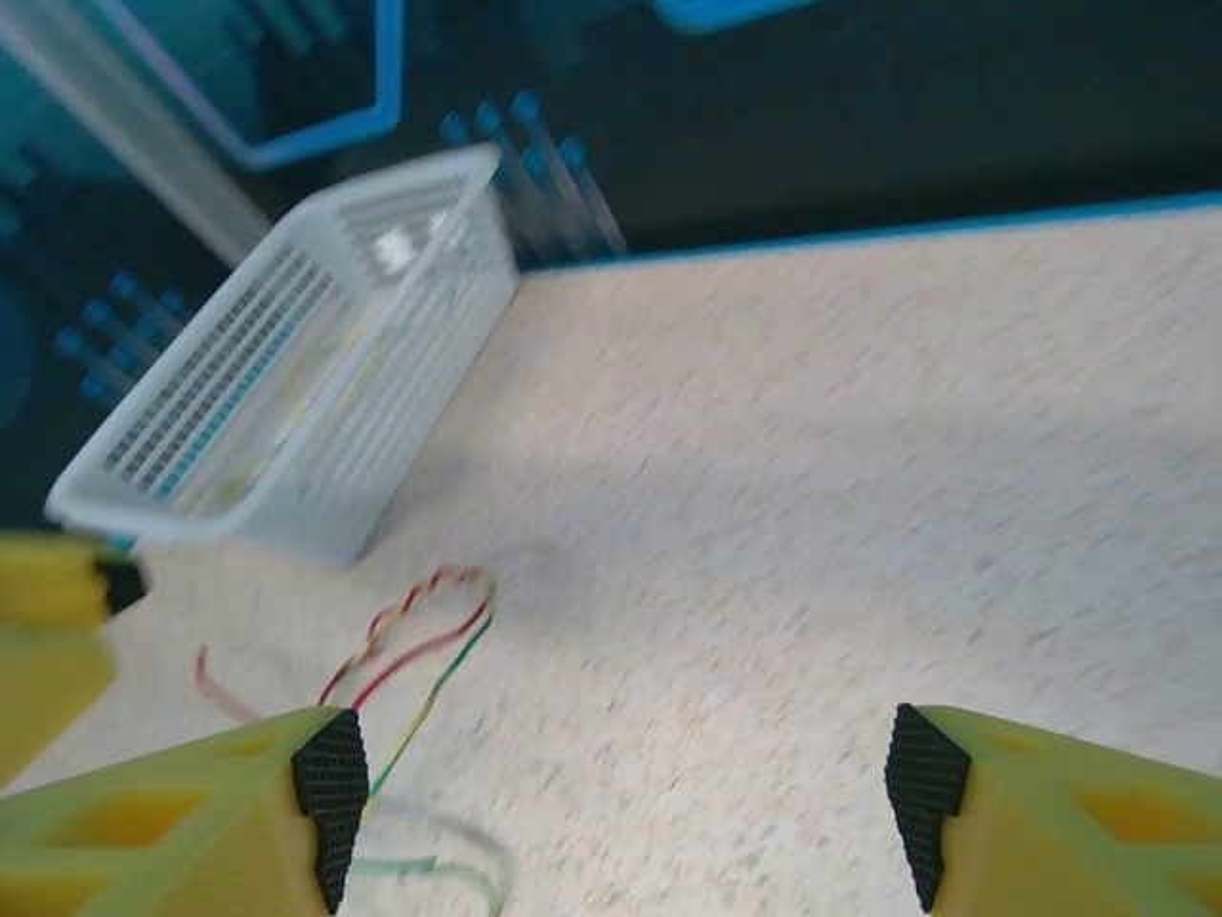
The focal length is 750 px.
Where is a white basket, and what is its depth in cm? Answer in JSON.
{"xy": [273, 430], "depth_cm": 64.2}
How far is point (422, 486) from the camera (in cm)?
51.7
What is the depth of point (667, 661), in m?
0.351
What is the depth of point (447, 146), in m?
0.582
